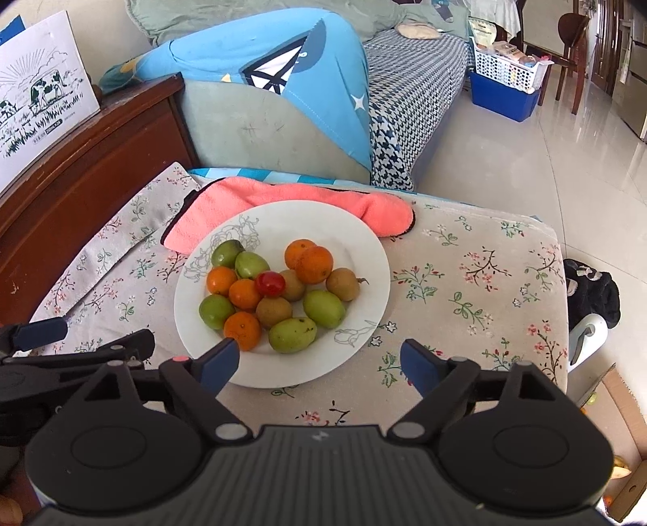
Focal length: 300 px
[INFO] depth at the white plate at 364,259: 274 millimetres
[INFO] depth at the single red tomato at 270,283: 235 millimetres
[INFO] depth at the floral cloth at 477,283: 263 millimetres
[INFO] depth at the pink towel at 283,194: 339 millimetres
